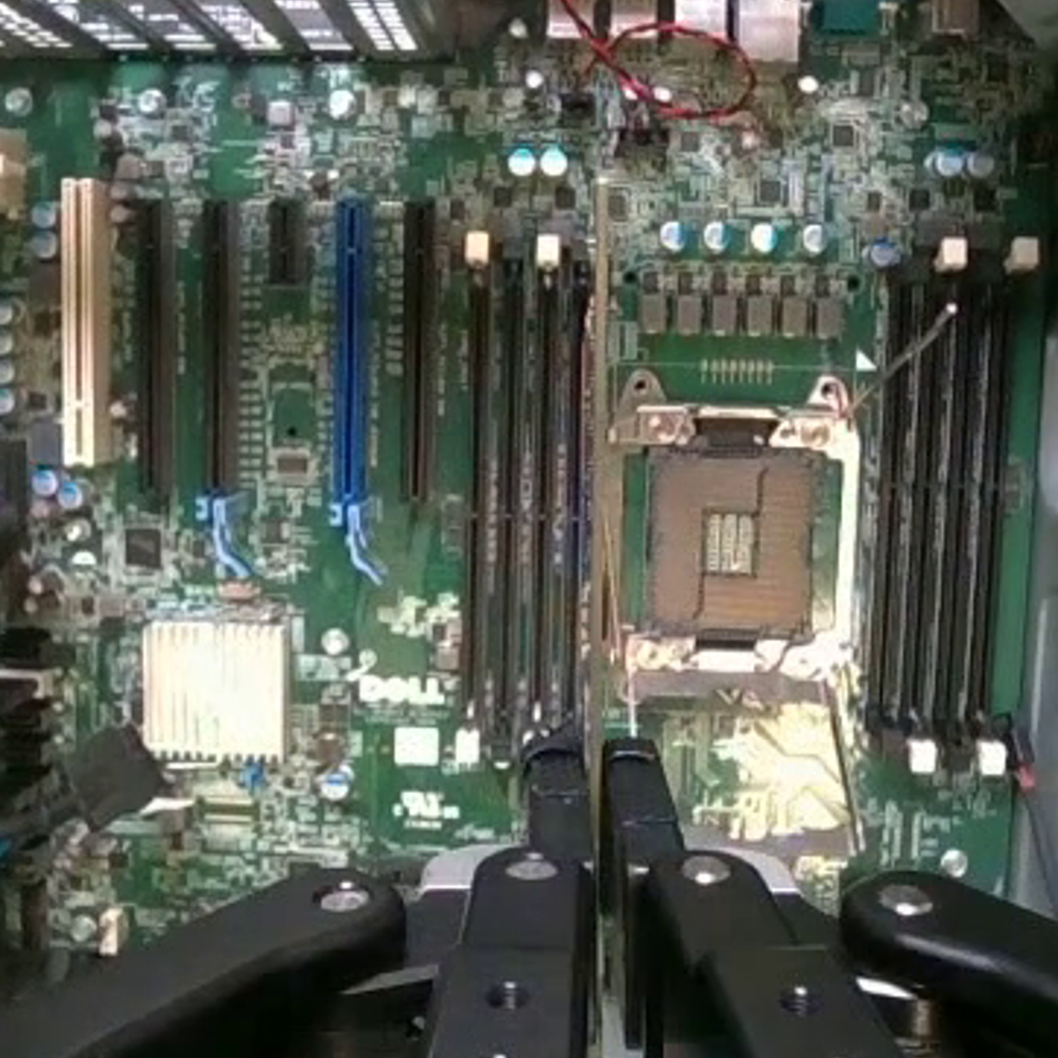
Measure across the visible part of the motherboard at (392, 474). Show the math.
Actual size ≈ 30.6 cm
Edge pixels: (31, 500), (1034, 430)
Size in pixels = √((1034 - 31)² + (500 - 430)²) = 1005 px
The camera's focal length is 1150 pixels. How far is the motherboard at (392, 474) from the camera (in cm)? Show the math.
Distance = focal length × actual size / size in pixels = 1150 × 30.6 / 1005 = 35.0 cm
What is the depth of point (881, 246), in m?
0.336
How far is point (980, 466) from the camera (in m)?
0.344
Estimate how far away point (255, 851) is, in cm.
36.9
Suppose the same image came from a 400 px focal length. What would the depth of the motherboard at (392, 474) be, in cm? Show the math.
Distance = focal length × actual size / size in pixels = 400 × 30.6 / 1005 = 12.2 cm
